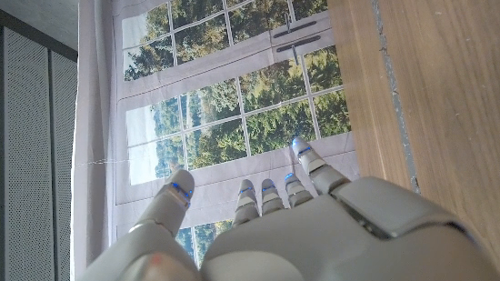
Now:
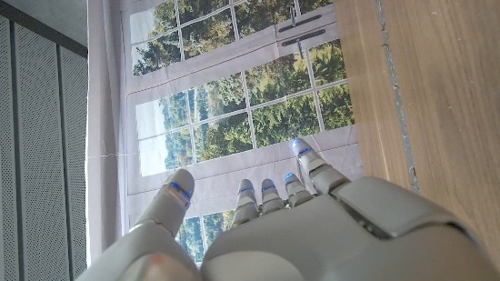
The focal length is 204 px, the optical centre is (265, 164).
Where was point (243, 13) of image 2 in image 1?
[237, 18]
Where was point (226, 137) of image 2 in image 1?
[220, 144]
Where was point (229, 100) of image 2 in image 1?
[223, 106]
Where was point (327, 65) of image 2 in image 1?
[323, 71]
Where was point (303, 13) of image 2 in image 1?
[298, 19]
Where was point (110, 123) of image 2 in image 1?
[99, 129]
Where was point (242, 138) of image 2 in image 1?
[236, 145]
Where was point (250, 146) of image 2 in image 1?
[244, 154]
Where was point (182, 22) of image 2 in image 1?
[175, 27]
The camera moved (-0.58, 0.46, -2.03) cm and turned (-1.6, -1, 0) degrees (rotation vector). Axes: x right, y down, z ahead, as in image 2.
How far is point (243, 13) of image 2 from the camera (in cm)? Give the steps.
In image 1: (237, 18)
Lens distortion: small, but non-square pixels can throw off triangulation
Depth by eye ≈ 64.8 cm
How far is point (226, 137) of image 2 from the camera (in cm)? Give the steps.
In image 1: (220, 144)
Lens distortion: small
With the camera's turn undone = (220, 144) rotated by (1.6, 1, 0) degrees = (224, 138)
Shift in x = 224 − 226 = -2 px, too small to triangulate
Depth by eye ≈ 62.0 cm
